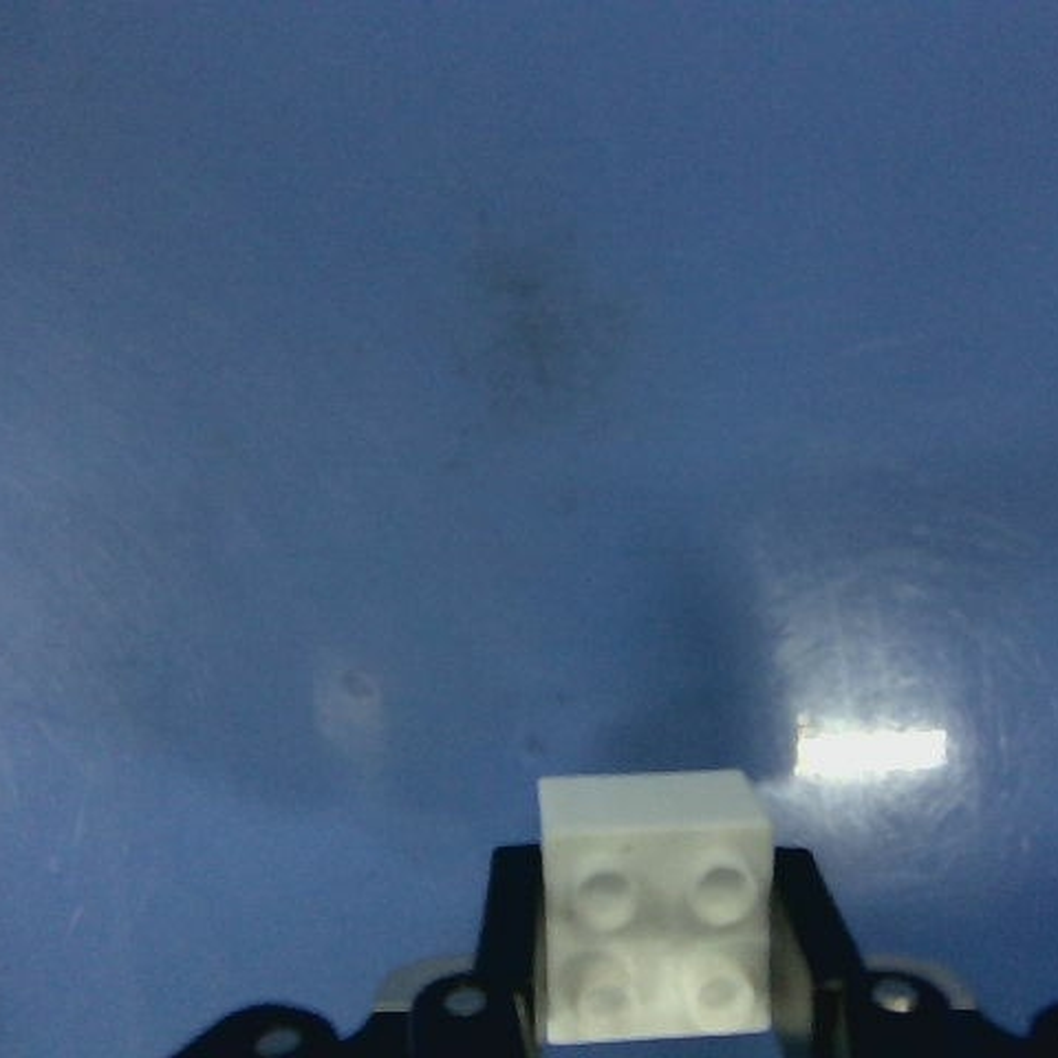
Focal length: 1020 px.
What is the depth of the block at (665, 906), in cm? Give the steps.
True size ≈ 3.1 cm
Opposite edges: (545, 909), (768, 905)
Size in the image = √((768 - 545)² + (909 - 905)²) = 223 px
Depth = focal length · true size / size in the image = 1020 · 3.1 / 223 = 14.2 cm
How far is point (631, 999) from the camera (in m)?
0.141
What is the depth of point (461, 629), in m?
0.160
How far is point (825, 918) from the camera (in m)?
0.133
